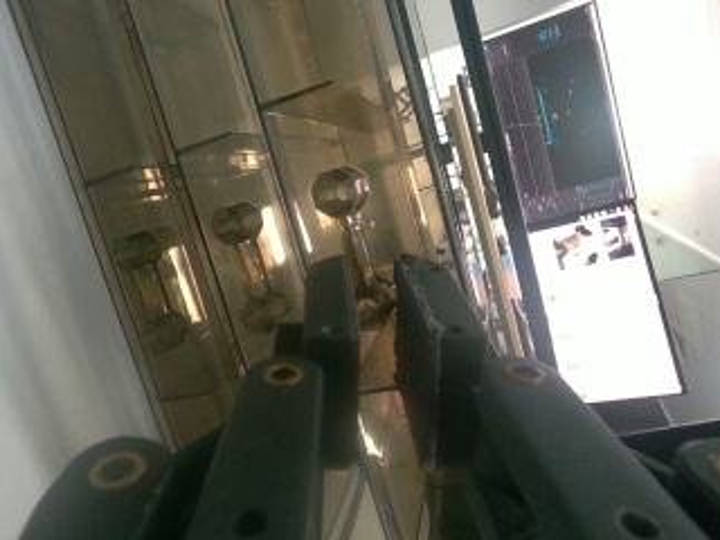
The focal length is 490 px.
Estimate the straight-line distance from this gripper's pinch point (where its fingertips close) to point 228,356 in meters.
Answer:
0.05

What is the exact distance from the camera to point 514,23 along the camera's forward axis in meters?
1.61

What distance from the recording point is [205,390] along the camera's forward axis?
140 millimetres

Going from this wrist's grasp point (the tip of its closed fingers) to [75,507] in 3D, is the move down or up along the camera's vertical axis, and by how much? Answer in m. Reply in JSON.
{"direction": "down", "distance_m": 0.019}

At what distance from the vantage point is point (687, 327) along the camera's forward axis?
221.9cm

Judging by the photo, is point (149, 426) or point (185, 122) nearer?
point (185, 122)

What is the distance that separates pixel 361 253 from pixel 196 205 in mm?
46

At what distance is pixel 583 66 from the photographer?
5.308ft

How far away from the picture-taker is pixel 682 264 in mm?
2159

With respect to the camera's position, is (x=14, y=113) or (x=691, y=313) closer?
(x=14, y=113)

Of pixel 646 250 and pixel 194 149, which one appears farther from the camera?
pixel 646 250

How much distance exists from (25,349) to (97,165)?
5.5 centimetres

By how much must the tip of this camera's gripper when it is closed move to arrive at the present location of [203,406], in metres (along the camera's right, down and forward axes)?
(-0.048, 0.034, 0.030)

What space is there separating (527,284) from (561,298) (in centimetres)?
63.9

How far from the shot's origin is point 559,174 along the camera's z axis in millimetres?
1683

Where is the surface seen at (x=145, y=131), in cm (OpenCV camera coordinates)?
(-5.3, -3.4, 11.8)

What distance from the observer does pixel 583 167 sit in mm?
1663

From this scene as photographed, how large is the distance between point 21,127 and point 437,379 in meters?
0.13

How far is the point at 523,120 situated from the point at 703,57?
2.953 ft

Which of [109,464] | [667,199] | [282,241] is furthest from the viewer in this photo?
[667,199]

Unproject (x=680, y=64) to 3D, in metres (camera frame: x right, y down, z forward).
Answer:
(1.260, -0.813, 1.996)

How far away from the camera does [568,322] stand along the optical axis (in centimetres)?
173.1

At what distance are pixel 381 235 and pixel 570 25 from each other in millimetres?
1822

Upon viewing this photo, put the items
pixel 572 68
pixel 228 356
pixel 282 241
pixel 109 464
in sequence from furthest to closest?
pixel 572 68 → pixel 228 356 → pixel 282 241 → pixel 109 464

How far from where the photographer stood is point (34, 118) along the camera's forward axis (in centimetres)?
13.4

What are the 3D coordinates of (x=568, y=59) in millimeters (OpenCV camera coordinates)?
(672, -684, 1623)

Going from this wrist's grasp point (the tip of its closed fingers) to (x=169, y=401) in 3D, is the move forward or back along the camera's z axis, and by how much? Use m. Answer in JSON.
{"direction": "forward", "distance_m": 0.035}
